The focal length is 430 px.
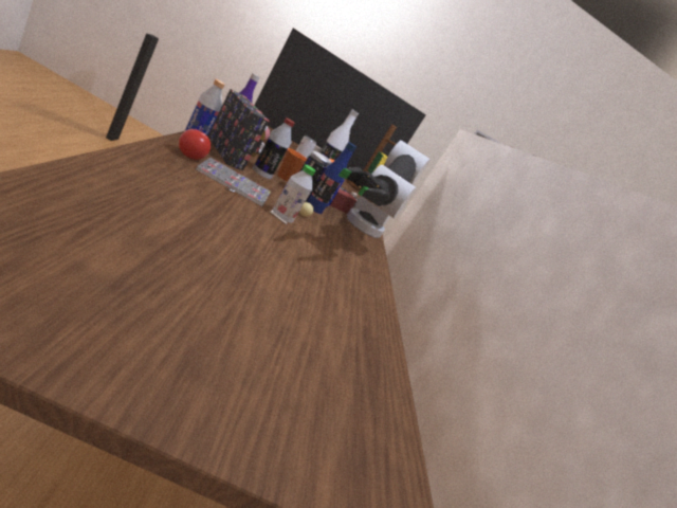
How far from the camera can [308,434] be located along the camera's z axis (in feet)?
1.723

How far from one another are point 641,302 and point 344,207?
3.271ft

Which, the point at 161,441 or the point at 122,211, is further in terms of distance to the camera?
the point at 122,211

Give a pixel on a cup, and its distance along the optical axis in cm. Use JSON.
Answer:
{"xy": [291, 164], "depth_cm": 143.0}

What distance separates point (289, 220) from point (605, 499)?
84.2cm

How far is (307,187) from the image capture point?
1093 mm

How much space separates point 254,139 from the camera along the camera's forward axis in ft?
4.090

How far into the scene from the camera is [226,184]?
1097 mm

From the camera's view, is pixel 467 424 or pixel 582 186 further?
pixel 582 186

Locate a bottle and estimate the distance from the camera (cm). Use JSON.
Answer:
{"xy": [206, 109], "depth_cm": 122.6}

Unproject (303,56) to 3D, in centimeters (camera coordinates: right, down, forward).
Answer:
(-16.8, -93.3, 204.3)

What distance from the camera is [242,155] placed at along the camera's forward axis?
4.129ft

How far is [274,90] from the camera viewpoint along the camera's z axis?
6.890 feet

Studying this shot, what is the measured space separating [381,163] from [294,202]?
2.850ft

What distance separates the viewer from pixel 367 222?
4.722 ft

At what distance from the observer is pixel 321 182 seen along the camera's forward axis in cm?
131.5

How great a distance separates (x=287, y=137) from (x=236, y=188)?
0.311m

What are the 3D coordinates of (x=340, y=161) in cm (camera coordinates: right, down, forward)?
(0.5, -27.7, 129.3)

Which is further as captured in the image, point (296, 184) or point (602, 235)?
point (296, 184)
